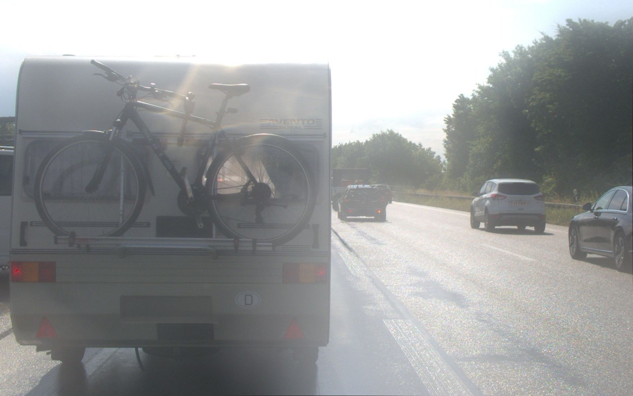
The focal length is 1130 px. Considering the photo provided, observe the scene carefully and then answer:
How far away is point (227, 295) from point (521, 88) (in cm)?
6257

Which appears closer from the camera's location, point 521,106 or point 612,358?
point 612,358

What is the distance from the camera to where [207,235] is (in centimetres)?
715

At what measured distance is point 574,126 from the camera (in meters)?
55.4

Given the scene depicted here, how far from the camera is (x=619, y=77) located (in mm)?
50120

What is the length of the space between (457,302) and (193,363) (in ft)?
23.1

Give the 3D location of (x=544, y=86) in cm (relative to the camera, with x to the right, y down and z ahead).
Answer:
(1181, -545, 5801)

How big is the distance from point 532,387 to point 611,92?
140ft

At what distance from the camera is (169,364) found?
778 centimetres

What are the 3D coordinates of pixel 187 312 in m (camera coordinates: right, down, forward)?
(-0.85, 0.78, 7.55)

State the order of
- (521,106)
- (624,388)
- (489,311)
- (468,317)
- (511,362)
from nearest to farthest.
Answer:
(624,388) → (511,362) → (468,317) → (489,311) → (521,106)

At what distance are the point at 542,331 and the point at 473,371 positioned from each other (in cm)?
285

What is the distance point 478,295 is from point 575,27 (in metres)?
38.1

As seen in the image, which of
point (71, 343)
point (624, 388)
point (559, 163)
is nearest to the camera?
point (71, 343)

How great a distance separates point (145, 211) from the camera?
7138 mm

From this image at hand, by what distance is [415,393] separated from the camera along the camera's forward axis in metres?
8.07

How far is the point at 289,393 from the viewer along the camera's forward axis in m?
7.42

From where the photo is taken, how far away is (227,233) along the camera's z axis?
22.0ft

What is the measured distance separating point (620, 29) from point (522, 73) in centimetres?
1015

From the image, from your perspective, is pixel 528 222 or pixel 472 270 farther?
pixel 528 222

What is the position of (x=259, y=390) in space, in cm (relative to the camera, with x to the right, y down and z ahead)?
(-36, 130, 752)

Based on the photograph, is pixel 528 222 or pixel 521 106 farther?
pixel 521 106

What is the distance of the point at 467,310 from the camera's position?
13.5 m
